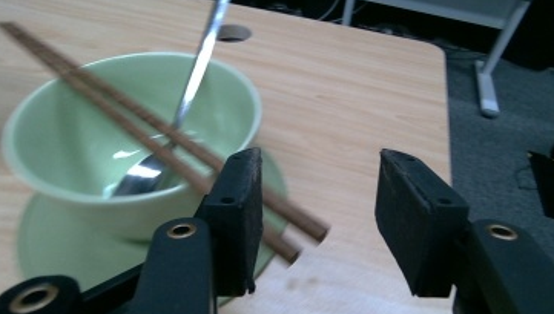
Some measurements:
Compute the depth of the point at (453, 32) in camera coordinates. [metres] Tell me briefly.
1.84m, roughly.
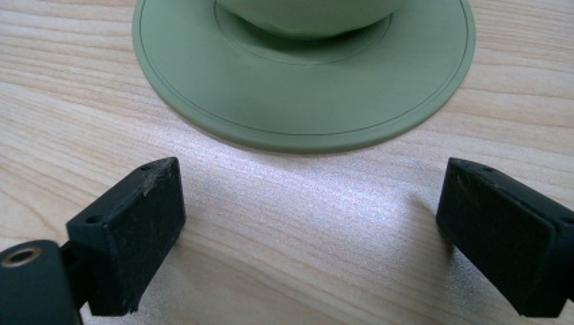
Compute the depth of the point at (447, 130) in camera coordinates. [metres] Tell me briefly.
0.11m, roughly.
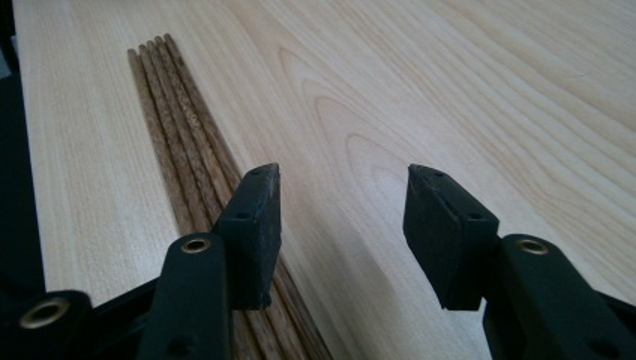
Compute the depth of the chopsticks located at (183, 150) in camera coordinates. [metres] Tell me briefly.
0.15m, roughly.
